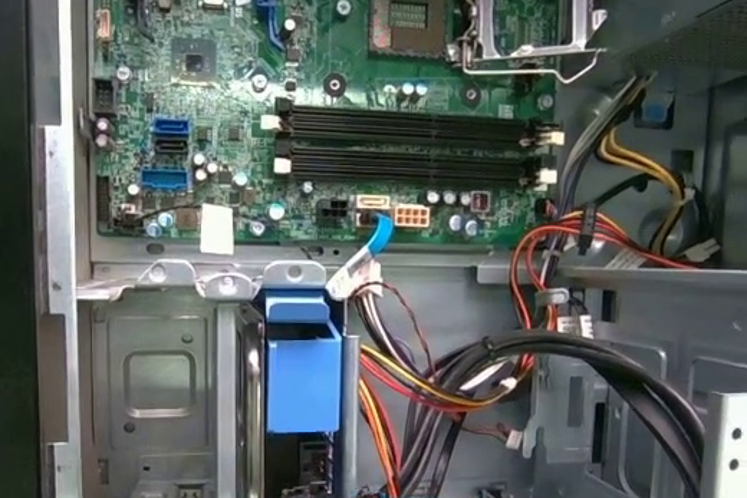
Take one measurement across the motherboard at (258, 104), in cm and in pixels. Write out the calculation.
Physical size ≈ 24.2 cm
Edges: (92, 104), (553, 104)
Size in pixels = 553 − 92 = 461 px
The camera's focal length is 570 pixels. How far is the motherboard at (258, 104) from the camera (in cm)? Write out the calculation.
Distance from the camera = focal length × physical size / size in pixels = 570 × 24.2 / 461 = 29.9 cm
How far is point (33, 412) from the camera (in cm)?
13.2
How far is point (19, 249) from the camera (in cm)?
12.8
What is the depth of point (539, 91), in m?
0.308
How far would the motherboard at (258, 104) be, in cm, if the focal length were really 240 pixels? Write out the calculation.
Distance from the camera = focal length × physical size / size in pixels = 240 × 24.2 / 461 = 12.6 cm
